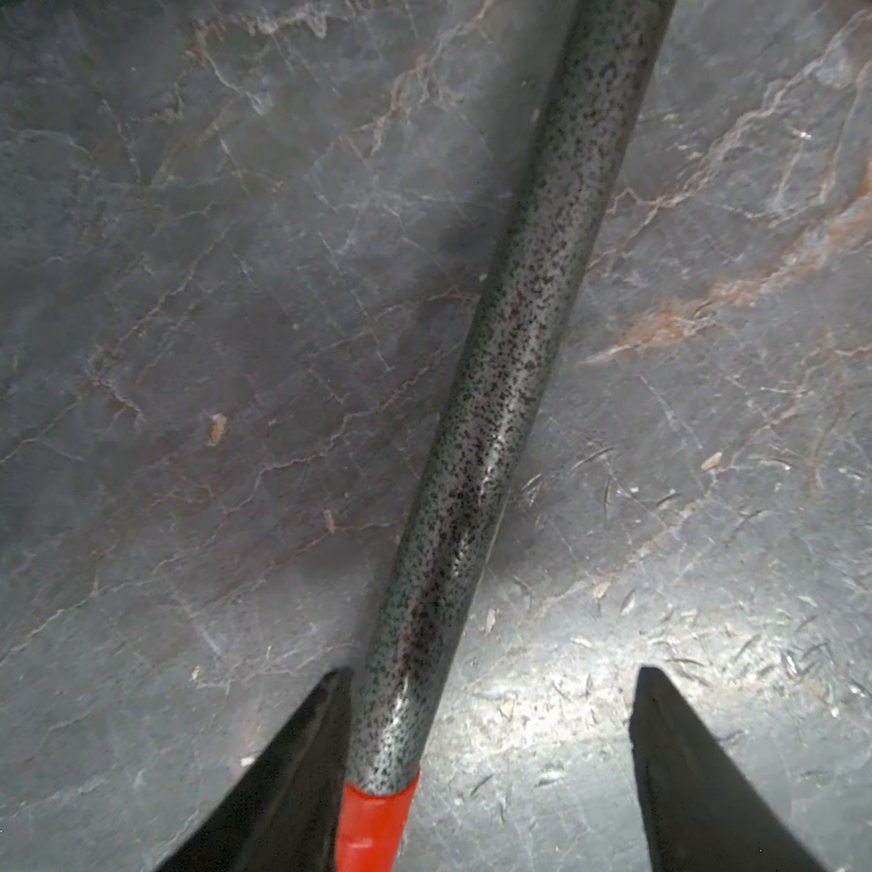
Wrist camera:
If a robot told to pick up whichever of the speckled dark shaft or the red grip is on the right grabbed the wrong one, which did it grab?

The red grip.

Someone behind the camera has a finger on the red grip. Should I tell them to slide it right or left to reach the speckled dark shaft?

Right.

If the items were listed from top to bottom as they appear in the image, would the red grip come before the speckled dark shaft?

No.

